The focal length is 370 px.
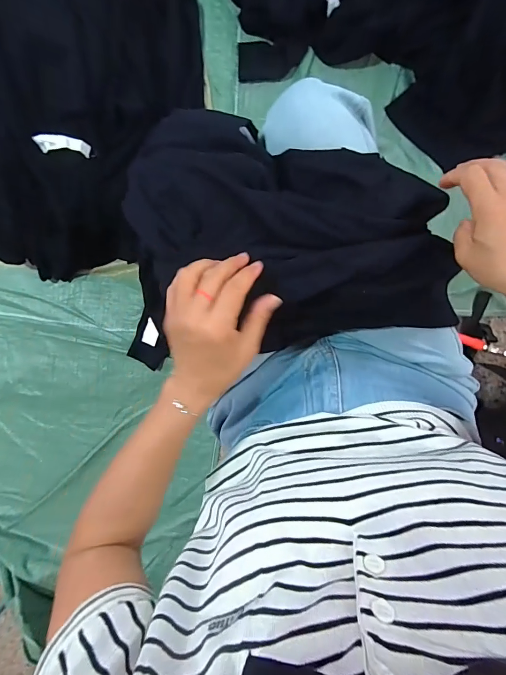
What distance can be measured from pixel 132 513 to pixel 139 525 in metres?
0.016

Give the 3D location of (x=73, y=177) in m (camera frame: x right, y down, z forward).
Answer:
(-0.328, -0.296, 0.660)

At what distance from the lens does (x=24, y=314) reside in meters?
0.894

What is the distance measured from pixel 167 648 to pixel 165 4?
0.966 meters

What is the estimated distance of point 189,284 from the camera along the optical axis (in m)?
0.343

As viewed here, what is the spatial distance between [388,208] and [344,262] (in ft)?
0.249

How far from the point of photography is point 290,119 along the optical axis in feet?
1.229

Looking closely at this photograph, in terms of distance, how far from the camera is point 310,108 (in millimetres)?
364

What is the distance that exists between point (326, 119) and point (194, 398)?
0.313m

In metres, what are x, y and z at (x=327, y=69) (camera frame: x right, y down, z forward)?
(0.154, -0.557, 0.723)

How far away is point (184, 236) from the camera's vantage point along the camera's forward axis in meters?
0.371

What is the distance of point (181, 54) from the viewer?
2.349ft

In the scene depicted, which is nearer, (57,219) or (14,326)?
(57,219)

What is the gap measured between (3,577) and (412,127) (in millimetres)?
1390

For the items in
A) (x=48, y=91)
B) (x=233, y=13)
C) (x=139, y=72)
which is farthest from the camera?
(x=233, y=13)

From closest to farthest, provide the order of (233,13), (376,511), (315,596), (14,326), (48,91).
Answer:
(315,596), (376,511), (48,91), (233,13), (14,326)

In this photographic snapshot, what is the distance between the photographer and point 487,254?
1.052ft

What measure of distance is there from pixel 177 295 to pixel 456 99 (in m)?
0.669

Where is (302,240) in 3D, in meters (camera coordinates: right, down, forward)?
(0.050, -0.100, 0.367)

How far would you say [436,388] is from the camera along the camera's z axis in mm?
430

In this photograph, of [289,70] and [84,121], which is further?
[289,70]

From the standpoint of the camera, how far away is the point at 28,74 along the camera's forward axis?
558mm

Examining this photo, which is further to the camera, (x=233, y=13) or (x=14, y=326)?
(x=14, y=326)
